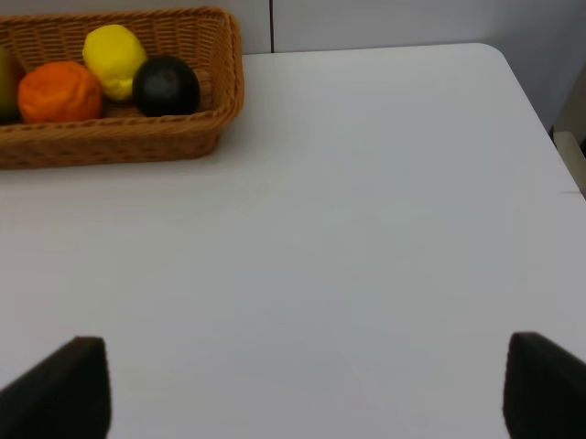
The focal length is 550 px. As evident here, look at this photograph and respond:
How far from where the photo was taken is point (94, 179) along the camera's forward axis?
1.691 ft

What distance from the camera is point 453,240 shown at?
18.27 inches

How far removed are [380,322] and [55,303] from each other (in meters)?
0.247

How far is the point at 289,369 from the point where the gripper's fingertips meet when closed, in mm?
276

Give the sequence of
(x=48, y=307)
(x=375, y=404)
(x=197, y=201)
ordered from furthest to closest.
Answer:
(x=197, y=201) → (x=48, y=307) → (x=375, y=404)

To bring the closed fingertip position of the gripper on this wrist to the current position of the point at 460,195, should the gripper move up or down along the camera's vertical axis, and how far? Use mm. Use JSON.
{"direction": "up", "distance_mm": 56}

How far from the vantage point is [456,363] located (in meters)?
0.390

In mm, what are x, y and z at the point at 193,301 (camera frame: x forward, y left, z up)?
(425, 76, -60)

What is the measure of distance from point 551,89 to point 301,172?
0.414m

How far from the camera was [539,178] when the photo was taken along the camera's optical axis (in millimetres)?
513

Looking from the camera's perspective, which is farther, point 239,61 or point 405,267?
point 239,61

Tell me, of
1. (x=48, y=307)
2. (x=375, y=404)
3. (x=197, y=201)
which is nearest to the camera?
(x=375, y=404)

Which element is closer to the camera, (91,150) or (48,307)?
(48,307)

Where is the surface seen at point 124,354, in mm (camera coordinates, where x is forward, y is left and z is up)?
(396, 120, -94)

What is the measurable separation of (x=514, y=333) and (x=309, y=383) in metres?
0.150

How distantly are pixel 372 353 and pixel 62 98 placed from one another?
35.5 cm

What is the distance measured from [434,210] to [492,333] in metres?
0.124

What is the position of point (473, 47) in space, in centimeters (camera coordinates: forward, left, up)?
(66.1, -21.6, 20.9)

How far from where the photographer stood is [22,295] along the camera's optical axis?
43.0 centimetres

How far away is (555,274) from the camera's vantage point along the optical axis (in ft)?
1.444

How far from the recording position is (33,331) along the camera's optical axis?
1.342 feet

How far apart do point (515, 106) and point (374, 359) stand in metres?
0.343

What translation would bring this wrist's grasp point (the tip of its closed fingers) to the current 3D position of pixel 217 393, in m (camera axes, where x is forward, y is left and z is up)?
(0.255, 0.055, -0.085)

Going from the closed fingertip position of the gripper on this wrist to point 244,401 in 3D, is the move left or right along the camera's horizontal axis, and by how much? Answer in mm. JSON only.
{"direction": "left", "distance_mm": 36}

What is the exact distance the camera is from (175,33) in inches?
23.48

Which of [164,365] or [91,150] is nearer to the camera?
[164,365]

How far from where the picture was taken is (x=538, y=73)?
71.1cm
